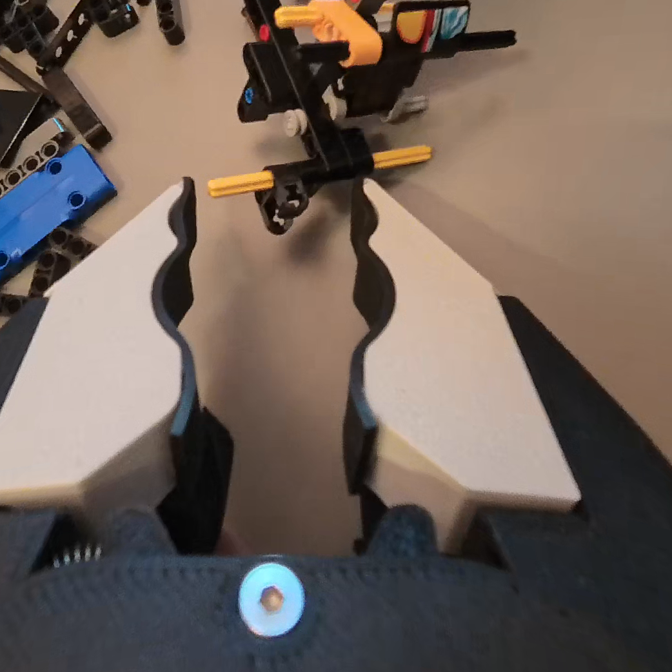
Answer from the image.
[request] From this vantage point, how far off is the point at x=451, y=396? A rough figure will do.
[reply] ~3in.
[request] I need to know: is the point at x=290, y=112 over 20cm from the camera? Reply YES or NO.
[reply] NO.
